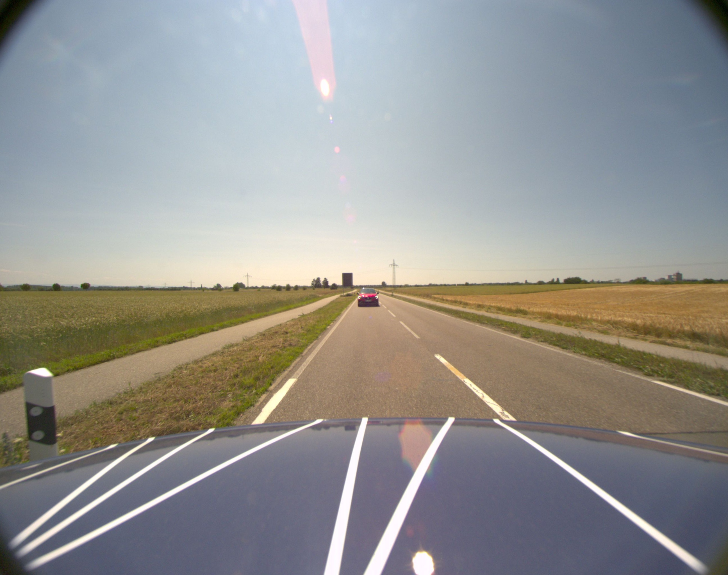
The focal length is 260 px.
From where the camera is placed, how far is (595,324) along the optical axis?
12.9m

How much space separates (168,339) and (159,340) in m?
0.64

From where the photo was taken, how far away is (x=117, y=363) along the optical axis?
24.5ft

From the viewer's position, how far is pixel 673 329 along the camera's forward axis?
988 centimetres

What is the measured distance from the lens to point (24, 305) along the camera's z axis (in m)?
18.2

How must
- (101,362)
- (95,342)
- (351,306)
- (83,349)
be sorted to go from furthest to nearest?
(351,306), (95,342), (83,349), (101,362)

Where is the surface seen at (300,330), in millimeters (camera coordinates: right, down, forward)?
(-2593, 1595, 10286)

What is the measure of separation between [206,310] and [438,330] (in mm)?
13647

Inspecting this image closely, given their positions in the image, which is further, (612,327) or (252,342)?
(612,327)

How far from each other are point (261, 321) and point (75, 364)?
9315 millimetres

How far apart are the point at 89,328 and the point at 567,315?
73.2ft

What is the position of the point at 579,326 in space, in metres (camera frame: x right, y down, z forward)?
(10.88, 1.83, 13.00)

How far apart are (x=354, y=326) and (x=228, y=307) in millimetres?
10955

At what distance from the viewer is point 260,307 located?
2190 cm

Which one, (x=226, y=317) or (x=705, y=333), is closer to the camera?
(x=705, y=333)

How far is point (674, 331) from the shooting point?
9885 millimetres

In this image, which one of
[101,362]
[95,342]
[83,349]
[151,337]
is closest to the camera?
[101,362]

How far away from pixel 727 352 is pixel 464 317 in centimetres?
833

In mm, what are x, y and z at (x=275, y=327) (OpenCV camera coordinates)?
(-4743, 1929, 13430)

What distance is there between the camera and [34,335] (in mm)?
7544

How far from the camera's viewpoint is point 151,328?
10.9 metres

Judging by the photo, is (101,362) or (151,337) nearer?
(101,362)

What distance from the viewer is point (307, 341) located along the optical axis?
26.6 feet
